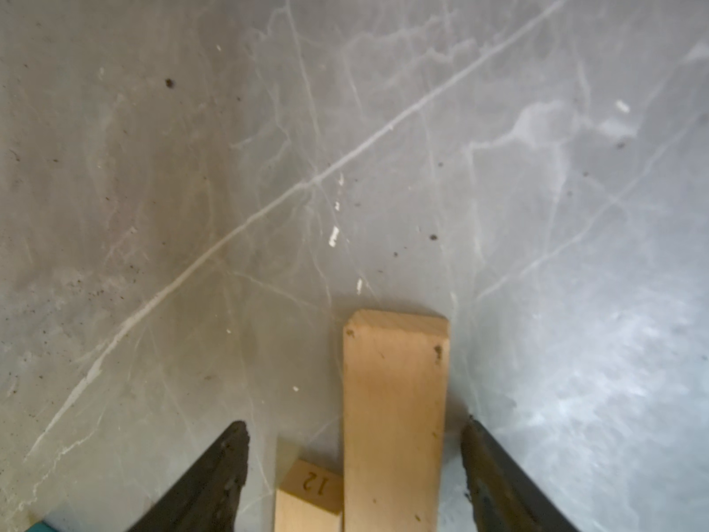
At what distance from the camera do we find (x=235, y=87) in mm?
103

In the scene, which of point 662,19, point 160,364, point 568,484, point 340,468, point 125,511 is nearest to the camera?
point 662,19

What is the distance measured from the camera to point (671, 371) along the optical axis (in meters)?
0.08

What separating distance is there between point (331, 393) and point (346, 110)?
93mm

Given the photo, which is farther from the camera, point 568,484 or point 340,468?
point 340,468

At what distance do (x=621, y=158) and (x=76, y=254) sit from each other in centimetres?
21.4

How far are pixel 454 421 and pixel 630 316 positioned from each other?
5.7cm

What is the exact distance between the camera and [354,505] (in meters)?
0.10

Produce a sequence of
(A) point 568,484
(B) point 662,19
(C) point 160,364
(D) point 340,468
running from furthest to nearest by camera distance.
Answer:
(C) point 160,364 > (D) point 340,468 > (A) point 568,484 > (B) point 662,19

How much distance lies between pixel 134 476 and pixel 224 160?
16.9cm

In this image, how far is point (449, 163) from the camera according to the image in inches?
3.43

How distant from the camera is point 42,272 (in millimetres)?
154

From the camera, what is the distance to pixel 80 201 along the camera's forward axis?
137 millimetres

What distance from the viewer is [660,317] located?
0.258 feet

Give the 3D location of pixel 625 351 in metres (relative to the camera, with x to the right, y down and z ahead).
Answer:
(0.073, 0.022, 0.082)

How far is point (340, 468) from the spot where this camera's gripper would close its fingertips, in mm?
33

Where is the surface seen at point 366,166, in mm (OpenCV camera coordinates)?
(4, -29, 94)

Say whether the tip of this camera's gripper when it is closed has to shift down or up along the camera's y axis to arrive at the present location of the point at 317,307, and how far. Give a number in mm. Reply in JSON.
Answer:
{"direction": "up", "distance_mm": 37}

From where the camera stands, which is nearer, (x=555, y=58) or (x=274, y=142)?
(x=555, y=58)

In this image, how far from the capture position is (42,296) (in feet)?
0.52

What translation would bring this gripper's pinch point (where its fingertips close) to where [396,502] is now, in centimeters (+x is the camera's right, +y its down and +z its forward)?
(1.5, 1.9, 0.0)

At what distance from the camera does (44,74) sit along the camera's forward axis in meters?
0.13

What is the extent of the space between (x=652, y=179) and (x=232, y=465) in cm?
13.1

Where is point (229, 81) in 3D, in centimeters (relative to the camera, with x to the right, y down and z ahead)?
(-4.3, -6.0, 10.4)

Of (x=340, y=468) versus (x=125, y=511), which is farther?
(x=125, y=511)

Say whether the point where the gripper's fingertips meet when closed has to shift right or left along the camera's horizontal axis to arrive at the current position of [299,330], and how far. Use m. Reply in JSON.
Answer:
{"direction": "left", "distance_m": 0.020}

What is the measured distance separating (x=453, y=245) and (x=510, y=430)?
0.191 feet
